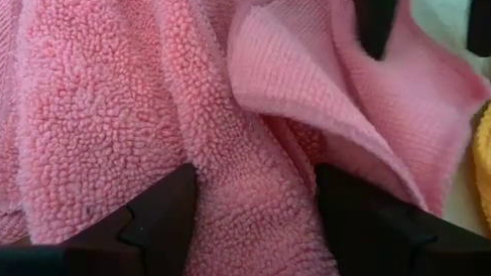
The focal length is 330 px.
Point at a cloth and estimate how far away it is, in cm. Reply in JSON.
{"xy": [193, 62], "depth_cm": 10.4}
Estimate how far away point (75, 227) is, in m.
0.09
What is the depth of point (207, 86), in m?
0.10
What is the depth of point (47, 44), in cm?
10.6
